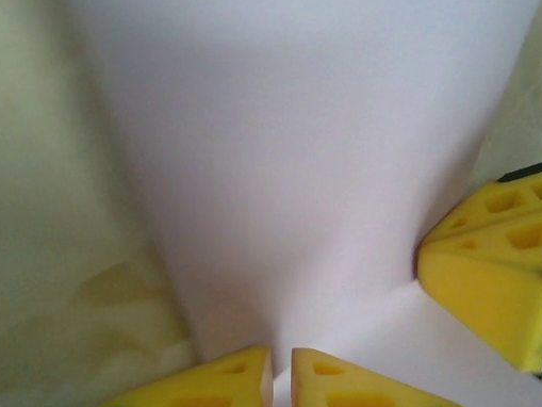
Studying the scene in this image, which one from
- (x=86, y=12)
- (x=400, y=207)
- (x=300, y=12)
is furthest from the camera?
(x=400, y=207)

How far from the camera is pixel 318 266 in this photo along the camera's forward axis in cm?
9.8

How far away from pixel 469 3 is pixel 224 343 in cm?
11.8

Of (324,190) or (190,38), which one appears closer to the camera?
(190,38)

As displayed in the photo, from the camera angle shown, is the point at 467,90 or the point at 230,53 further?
the point at 467,90

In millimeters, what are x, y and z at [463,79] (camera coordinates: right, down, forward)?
(59, -38, 128)

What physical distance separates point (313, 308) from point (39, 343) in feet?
0.19

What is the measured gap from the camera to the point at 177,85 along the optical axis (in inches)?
2.81

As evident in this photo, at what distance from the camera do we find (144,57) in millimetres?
68

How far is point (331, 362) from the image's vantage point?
0.265ft

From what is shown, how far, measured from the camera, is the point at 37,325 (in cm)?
6.4

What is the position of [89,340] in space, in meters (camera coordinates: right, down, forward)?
(-0.030, 0.023, 0.069)

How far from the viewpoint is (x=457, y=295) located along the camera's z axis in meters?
0.12

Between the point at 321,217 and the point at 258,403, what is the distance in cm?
4.3

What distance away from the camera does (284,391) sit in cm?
9.8

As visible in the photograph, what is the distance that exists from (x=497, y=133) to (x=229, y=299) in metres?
0.12

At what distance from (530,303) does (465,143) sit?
0.189 ft

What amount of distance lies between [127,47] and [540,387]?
0.26 m

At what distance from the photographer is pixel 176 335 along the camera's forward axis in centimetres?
7.9

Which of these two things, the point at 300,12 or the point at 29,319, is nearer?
the point at 29,319

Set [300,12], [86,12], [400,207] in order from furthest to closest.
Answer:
1. [400,207]
2. [300,12]
3. [86,12]

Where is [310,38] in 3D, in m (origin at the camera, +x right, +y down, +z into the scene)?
(0.008, -0.034, 0.087)

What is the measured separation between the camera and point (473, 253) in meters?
0.11
